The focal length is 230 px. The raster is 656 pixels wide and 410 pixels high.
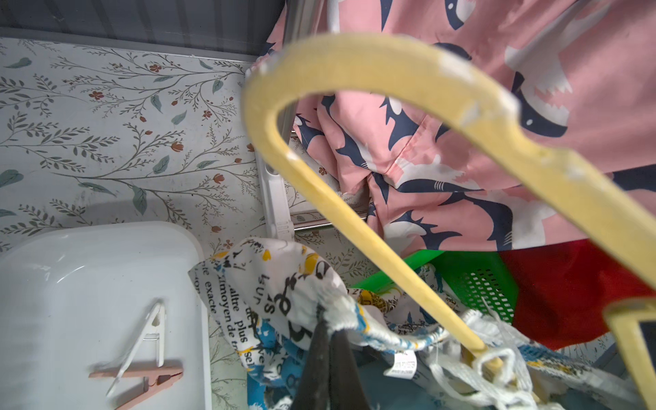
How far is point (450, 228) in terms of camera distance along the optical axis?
290 millimetres

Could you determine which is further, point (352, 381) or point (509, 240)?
point (509, 240)

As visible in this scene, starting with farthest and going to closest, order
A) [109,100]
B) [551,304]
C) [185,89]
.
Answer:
[185,89] → [109,100] → [551,304]

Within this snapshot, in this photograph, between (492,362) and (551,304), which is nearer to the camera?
(492,362)

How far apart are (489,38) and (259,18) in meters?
0.403

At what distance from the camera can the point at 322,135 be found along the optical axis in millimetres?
388

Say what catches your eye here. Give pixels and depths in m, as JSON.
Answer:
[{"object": "white clothespin", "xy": [150, 334], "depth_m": 0.249}, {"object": "pink clothespin", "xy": [149, 378], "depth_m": 0.232}, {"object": "white tray", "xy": [71, 269], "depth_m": 0.246}]

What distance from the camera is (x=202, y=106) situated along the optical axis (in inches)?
14.89

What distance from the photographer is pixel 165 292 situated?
0.270m

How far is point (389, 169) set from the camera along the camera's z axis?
0.297 m

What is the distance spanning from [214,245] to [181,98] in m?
0.237

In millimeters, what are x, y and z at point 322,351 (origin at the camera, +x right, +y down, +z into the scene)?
(-2, 46, 76)

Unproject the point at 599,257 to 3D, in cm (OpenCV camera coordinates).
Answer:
(29.2, 5.3, 24.6)

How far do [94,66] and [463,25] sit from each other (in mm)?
492

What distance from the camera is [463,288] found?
1.253 ft

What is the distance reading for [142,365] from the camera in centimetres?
23.8

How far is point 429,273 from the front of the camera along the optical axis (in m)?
0.355
